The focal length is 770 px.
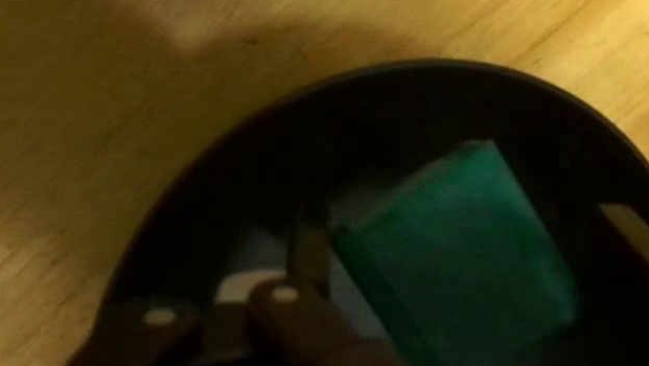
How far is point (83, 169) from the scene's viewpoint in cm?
23.0

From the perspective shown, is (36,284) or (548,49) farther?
(548,49)

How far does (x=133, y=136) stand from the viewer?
232mm

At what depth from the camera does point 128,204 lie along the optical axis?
0.234 meters

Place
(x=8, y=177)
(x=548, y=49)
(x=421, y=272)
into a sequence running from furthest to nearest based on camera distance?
(x=548, y=49), (x=8, y=177), (x=421, y=272)

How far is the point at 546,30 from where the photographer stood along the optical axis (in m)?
0.263

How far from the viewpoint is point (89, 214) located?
0.761 feet

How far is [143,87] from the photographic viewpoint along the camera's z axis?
232 millimetres

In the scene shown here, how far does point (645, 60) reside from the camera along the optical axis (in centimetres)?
27.4

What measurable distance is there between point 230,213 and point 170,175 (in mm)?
29

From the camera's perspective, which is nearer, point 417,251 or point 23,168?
point 417,251

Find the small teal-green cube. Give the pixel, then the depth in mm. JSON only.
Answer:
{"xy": [467, 262], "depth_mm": 154}

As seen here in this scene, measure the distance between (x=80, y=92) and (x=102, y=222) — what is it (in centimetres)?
3.9

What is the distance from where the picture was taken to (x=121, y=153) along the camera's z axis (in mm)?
232

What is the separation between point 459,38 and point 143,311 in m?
0.173

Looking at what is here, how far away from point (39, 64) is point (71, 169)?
0.032 meters

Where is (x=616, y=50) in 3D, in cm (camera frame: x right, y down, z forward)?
(10.2, -4.6, 27.1)

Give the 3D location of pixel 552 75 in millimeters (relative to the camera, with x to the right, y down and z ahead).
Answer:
(78, -37, 265)
